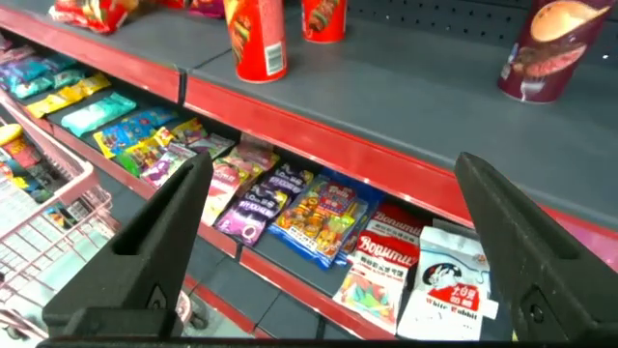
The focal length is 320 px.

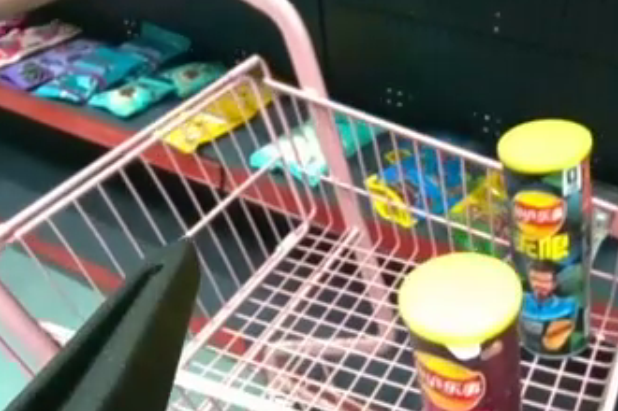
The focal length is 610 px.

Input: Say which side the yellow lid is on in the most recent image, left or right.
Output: Right.
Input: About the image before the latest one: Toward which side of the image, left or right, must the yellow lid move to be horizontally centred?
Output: Right.
